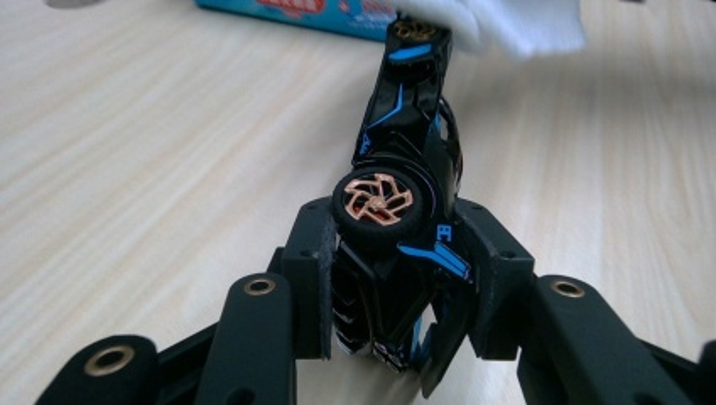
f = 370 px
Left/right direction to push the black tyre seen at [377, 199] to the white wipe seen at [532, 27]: right.
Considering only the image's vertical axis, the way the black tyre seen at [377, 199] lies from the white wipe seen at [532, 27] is down.
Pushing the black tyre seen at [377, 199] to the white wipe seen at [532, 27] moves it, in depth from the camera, farther
